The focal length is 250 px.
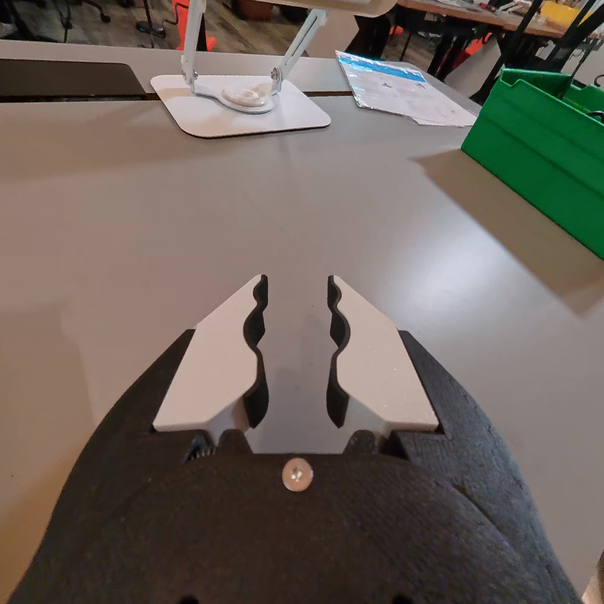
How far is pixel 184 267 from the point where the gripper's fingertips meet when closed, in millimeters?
109

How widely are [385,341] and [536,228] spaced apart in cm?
39.9

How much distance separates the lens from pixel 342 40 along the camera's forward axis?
6.646ft

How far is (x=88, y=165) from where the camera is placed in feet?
0.81

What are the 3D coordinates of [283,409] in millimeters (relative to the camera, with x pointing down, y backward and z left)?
(69, -162, 12)

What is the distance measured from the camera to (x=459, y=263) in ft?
0.90

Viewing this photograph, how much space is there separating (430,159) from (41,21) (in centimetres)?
341.7

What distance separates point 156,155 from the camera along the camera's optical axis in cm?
27.3

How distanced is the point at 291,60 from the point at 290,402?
1.501 feet

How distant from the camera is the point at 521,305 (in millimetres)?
255

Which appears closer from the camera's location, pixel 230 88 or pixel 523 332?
pixel 523 332

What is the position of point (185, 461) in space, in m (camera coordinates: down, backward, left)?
(0.035, -0.056, 0.026)

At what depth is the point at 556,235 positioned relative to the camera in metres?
0.34

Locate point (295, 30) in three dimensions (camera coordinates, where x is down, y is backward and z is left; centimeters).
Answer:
(-349.5, -326.4, 7.9)

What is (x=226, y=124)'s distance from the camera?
1.074 ft

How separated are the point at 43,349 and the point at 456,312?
310 millimetres

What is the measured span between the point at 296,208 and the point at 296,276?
92mm

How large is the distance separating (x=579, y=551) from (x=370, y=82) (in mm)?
713

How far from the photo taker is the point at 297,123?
366 millimetres

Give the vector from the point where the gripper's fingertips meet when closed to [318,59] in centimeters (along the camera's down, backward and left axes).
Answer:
(-50.9, -39.5, -3.6)

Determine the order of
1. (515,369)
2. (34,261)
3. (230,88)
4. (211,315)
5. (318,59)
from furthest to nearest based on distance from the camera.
(318,59) > (230,88) > (515,369) > (34,261) > (211,315)

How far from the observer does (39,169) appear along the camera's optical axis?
0.758ft

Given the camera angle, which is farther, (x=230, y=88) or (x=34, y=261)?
(x=230, y=88)

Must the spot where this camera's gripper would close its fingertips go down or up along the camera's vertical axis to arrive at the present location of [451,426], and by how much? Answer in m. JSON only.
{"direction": "down", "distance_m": 0.045}

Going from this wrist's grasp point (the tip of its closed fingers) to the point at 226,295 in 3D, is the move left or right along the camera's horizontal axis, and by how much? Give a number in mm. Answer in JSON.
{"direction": "left", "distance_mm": 59}

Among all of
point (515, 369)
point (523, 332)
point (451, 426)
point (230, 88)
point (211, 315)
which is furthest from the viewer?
point (230, 88)

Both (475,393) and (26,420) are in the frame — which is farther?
(475,393)
